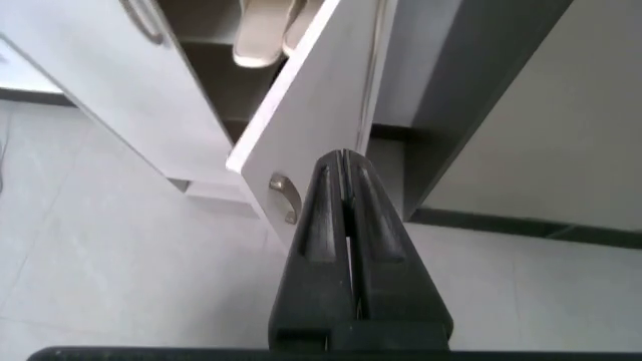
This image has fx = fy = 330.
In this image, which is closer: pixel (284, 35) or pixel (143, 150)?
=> pixel (284, 35)
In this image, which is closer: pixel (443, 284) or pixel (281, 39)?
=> pixel (281, 39)
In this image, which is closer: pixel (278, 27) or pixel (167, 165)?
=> pixel (278, 27)
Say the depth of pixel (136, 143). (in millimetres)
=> 814 millimetres
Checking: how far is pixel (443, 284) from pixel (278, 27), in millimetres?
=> 762 millimetres
